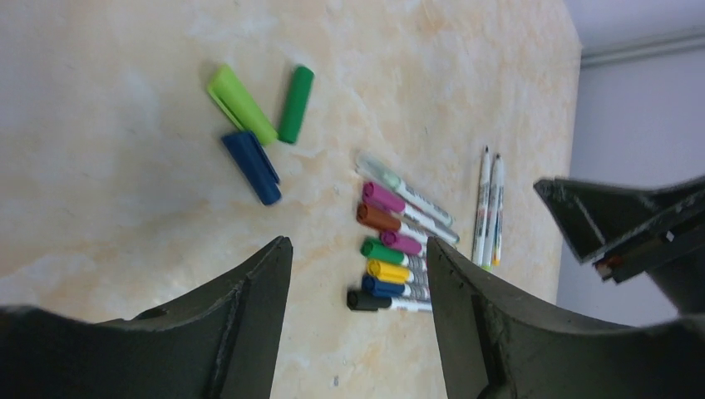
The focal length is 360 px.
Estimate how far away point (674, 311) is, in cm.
60.8
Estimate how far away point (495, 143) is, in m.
0.417
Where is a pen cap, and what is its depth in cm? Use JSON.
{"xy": [241, 143], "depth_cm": 16.8}
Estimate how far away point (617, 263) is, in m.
0.257
